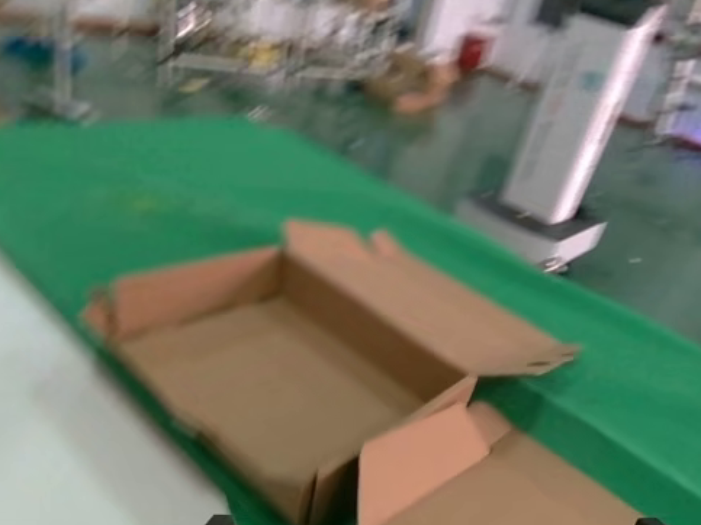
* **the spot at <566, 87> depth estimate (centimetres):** 234
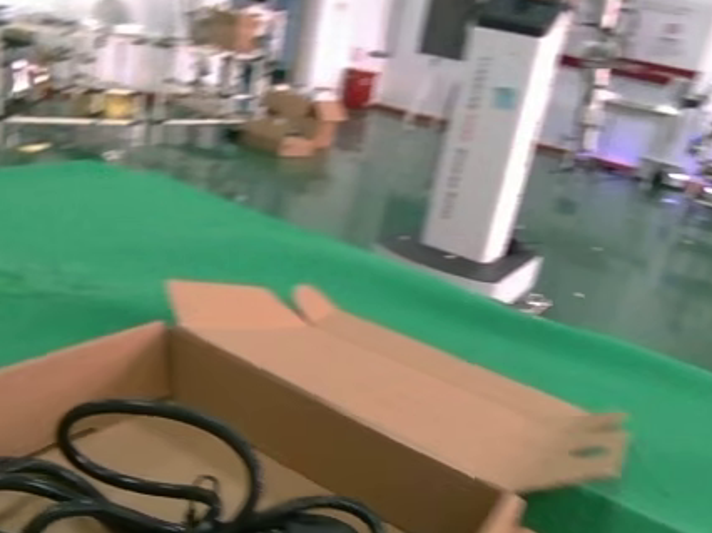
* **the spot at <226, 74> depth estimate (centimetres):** 529
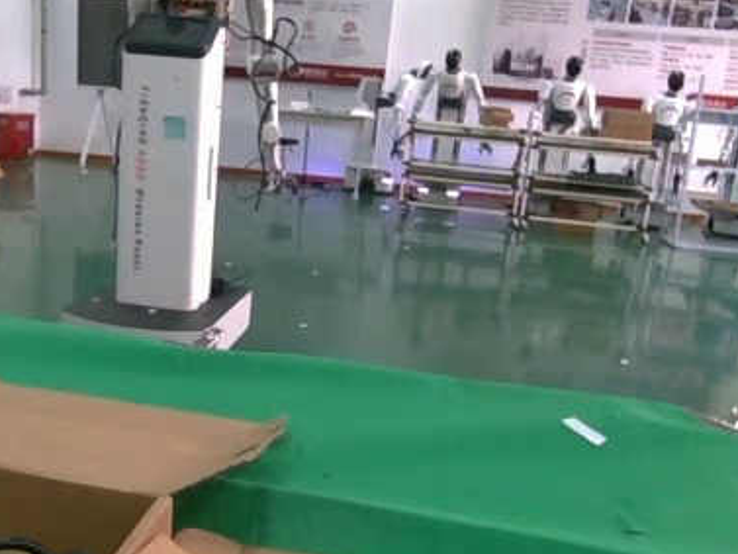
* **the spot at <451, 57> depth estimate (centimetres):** 651
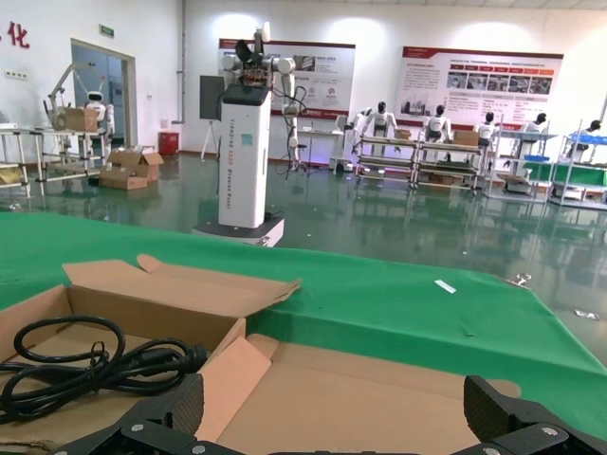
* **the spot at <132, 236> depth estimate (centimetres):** 82
